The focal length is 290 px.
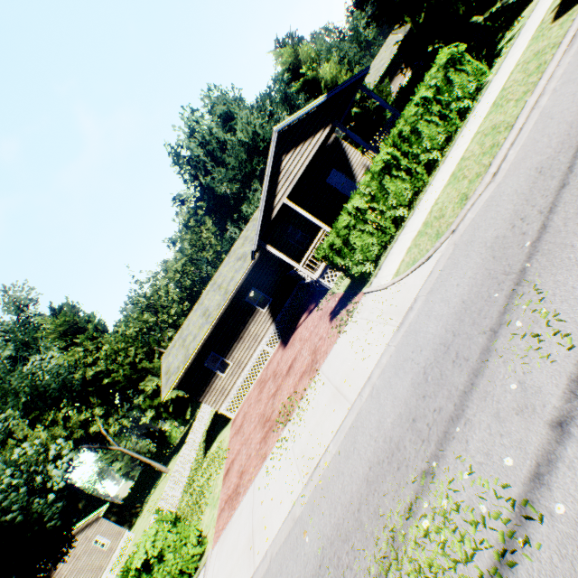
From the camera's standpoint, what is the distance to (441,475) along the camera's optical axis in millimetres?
3777

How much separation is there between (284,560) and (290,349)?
1009 cm

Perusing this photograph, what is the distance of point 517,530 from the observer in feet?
9.11

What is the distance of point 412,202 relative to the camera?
36.3ft

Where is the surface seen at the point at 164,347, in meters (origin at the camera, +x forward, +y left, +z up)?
(43.25, 18.58, -8.72)

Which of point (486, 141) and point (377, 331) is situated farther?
point (486, 141)

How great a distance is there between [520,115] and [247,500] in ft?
43.4

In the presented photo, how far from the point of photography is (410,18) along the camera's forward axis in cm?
1216

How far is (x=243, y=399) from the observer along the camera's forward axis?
19297 mm

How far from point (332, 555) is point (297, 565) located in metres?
1.11

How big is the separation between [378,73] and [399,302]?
155 ft

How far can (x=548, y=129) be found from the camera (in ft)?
19.6

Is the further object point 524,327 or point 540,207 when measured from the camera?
point 540,207

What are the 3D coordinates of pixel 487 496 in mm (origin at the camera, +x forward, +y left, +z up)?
(3166, -2172, -2271)

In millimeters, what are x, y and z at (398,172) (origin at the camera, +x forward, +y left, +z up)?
(10656, -4046, 4279)

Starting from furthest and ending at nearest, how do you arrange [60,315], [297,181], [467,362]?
[60,315] > [297,181] > [467,362]

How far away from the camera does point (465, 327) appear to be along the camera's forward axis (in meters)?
4.88

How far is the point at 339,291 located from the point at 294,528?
918cm

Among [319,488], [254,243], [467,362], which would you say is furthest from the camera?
[254,243]

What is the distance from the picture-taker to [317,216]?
790 inches

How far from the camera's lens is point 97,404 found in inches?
1587

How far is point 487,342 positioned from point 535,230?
2.09 m

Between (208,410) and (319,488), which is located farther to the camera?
(208,410)
